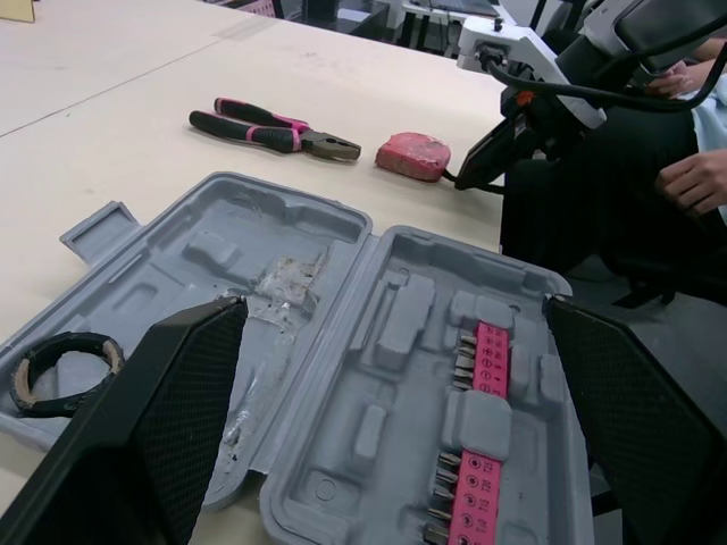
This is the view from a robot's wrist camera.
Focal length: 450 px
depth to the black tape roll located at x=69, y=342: 20.8 cm
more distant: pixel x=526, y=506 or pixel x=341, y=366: pixel x=341, y=366
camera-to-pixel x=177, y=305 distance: 23.6 cm
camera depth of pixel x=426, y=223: 35.0 cm
